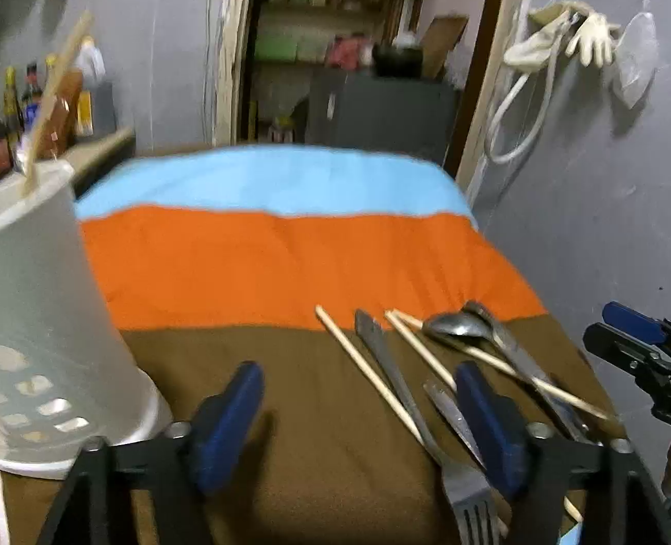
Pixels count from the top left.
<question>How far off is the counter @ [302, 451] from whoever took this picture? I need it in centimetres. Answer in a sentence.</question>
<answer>The counter @ [302, 451] appears at a camera distance of 13.3 centimetres.</answer>
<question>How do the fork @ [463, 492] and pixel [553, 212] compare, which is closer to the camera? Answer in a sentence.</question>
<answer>Depth-wise, of the fork @ [463, 492] and pixel [553, 212], the nearer is the fork @ [463, 492].</answer>
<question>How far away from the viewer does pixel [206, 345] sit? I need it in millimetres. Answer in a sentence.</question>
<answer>The camera is separated from pixel [206, 345] by 176 millimetres.</answer>
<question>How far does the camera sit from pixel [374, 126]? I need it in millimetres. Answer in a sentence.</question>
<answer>Seen from the camera, pixel [374, 126] lies at a depth of 1090 millimetres.</answer>
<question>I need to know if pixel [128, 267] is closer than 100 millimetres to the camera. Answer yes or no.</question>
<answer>no</answer>
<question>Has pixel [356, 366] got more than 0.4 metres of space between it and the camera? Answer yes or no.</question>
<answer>no</answer>
